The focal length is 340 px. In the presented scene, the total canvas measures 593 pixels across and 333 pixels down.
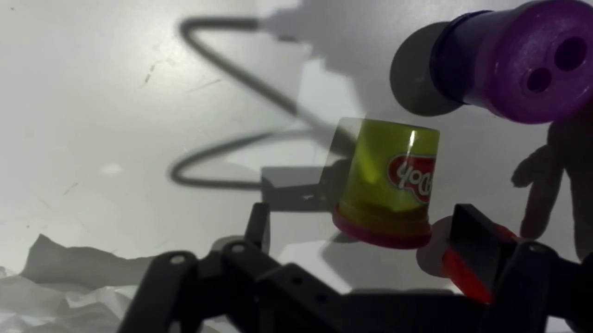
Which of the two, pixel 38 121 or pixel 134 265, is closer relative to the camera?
pixel 38 121

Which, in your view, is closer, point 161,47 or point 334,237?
point 161,47

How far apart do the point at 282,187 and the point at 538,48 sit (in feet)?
0.438

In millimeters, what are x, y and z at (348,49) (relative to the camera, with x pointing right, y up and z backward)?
(26, 60, -171)

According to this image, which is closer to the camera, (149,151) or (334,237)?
(149,151)

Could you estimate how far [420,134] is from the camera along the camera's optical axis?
154mm

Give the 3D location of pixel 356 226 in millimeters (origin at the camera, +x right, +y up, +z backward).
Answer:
(29, -28, -162)

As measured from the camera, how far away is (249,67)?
174mm

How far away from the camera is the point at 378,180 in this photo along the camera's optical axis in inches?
6.23

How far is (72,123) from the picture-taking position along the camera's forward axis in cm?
18.2

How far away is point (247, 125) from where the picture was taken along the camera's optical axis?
0.185 m

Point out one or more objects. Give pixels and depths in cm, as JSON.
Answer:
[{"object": "yellow tub", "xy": [384, 171], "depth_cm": 15.7}]

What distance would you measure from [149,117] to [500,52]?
0.163 meters

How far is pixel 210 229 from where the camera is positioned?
208 mm

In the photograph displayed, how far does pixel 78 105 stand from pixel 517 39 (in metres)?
0.200

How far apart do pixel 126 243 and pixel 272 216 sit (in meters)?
0.093

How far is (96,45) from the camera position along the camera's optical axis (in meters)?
0.168

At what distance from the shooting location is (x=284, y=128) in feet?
0.610
